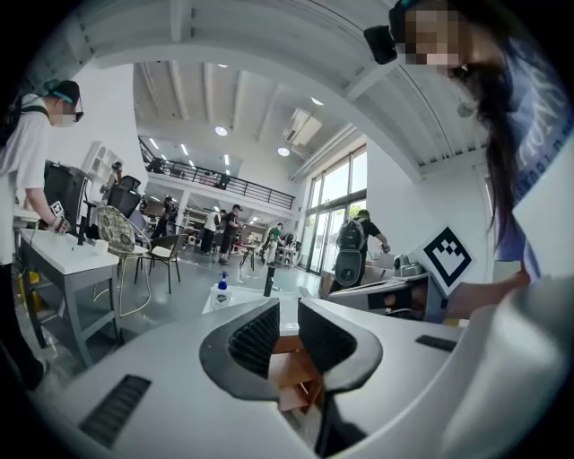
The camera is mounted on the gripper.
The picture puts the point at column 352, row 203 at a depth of 12.3 feet.
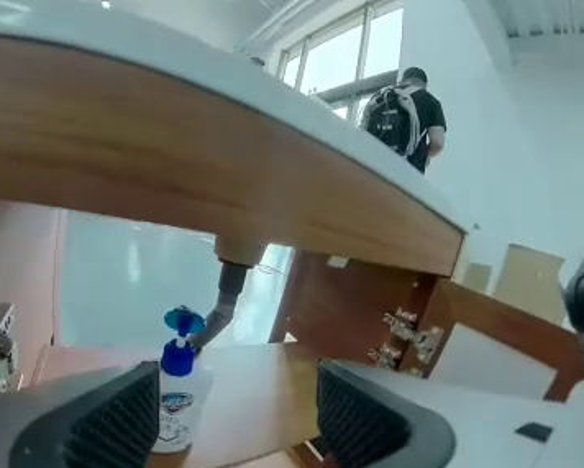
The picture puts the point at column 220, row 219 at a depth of 0.4 feet.
